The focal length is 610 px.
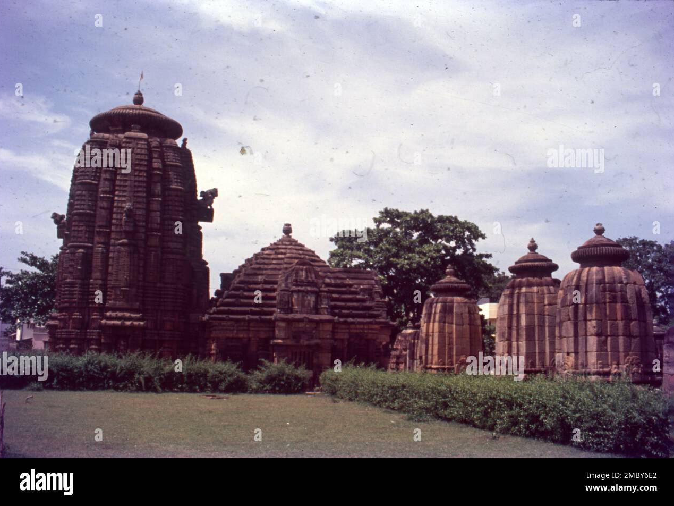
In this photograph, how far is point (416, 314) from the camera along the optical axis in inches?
1478

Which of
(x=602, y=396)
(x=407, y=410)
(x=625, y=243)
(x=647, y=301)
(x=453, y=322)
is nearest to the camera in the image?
(x=602, y=396)

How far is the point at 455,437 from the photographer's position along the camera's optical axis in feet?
37.1

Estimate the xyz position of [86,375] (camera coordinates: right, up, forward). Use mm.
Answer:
(-8575, -4189, 20753)

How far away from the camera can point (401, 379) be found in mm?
15754

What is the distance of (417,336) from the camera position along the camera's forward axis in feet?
87.2

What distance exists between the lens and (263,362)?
79.5 ft

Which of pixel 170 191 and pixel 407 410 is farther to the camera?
pixel 170 191

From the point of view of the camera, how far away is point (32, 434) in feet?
34.9

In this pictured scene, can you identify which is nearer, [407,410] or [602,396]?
[602,396]

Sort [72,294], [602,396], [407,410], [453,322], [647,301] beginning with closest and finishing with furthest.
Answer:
[602,396] < [647,301] < [407,410] < [453,322] < [72,294]

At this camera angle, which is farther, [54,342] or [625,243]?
[625,243]

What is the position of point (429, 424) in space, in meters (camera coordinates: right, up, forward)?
(2.02, -3.73, 13.20)

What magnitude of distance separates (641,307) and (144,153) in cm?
2222

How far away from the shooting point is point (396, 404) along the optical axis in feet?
52.0

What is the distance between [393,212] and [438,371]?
21.0 meters

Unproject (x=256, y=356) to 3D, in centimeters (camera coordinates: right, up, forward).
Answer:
(-336, -435, 2538)

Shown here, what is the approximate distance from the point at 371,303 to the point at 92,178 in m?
13.8

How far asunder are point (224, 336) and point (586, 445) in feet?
58.8

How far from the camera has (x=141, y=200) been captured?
26863mm

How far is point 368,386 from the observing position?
17.8 m

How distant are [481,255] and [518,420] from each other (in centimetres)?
2838

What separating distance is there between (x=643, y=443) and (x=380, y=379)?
887 cm
